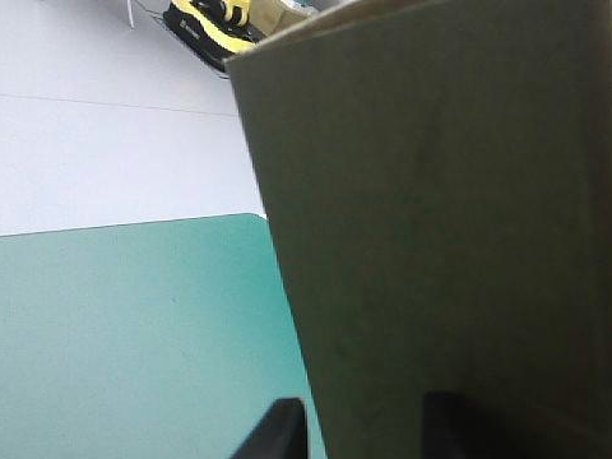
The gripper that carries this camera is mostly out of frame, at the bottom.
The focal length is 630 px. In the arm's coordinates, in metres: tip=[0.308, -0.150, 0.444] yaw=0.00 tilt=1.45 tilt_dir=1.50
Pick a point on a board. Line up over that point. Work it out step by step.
Board: pixel (466, 230)
Going straight down, the gripper lands at: (366, 440)
Offset right in the picture ~ -0.009 m, ignoring height (the point only appears right of the landing spot because of the viewpoint)
Offset up in the picture ~ -0.001 m
Picture right, in the arm's axes = (cos(yaw), sin(yaw)) = (cos(0.00), sin(0.00)) = (1.000, 0.000)
Picture up, in the arm's axes = (-sin(yaw), cos(yaw)) = (0.000, 1.000)
Move = offset right * picture right + offset up * picture up = -0.009 * (1.000, 0.000) + (-0.001) * (0.000, 1.000) = (-0.009, -0.001) m
Goal = tip + move = (0.308, -0.150) + (-0.009, -0.001) = (0.299, -0.151) m
Length of the move = sqrt((-0.009)**2 + (-0.001)**2) = 0.009 m
Already lined up (within 0.02 m)? 0.009 < 0.02, so yes
